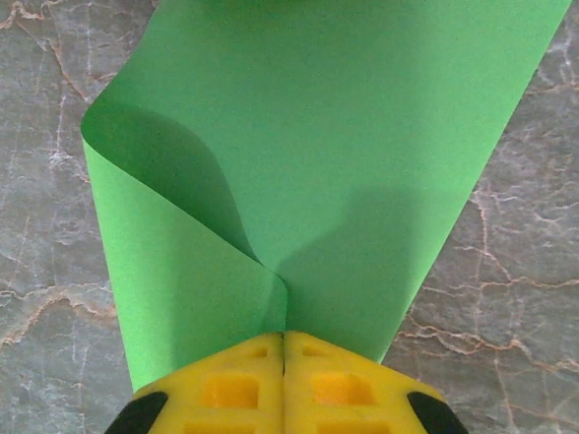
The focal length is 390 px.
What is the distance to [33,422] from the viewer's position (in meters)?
0.114

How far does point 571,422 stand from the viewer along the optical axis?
0.081 m

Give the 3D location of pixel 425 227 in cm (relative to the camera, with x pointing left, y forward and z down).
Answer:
(-3.1, 8.7, 0.2)

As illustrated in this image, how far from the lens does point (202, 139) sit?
4.03 inches

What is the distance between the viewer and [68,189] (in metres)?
0.115

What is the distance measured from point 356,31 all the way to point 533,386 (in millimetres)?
89

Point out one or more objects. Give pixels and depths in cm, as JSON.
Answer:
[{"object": "green paper", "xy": [343, 120], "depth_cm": 9.2}]

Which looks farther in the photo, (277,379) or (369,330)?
(369,330)

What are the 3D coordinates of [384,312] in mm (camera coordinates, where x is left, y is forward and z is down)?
(-22, 89, 22)

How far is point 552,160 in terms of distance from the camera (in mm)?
84

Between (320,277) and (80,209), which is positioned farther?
(80,209)

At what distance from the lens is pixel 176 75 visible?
105mm

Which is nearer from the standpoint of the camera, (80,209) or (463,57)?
(463,57)

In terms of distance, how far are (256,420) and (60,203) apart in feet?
0.306

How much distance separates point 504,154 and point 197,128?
76 mm

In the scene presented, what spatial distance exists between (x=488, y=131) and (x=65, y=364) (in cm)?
13.0

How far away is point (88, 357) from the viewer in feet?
0.363

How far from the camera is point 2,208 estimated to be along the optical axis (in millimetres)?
121
